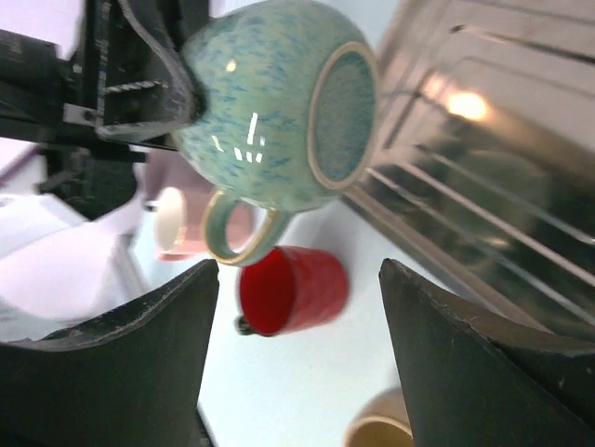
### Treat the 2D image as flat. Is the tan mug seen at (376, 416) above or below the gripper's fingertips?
below

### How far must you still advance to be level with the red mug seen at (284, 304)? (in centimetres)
9.9

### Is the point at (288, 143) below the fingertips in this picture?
no

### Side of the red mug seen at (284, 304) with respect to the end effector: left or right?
left

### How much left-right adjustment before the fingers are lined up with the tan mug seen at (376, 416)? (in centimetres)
right 5.6

